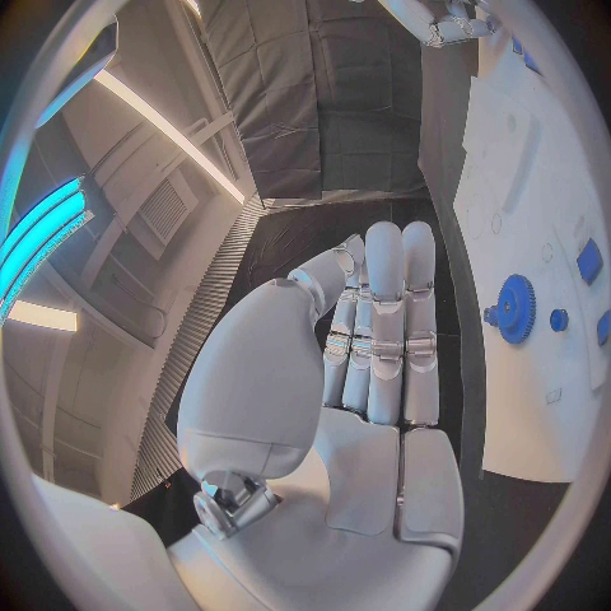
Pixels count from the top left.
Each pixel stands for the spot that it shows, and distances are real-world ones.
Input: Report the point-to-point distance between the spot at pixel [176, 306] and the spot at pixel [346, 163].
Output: 1676 mm
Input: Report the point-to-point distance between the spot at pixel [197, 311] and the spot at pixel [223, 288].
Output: 267 mm
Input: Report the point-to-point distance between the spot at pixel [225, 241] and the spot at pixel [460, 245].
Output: 1733 mm
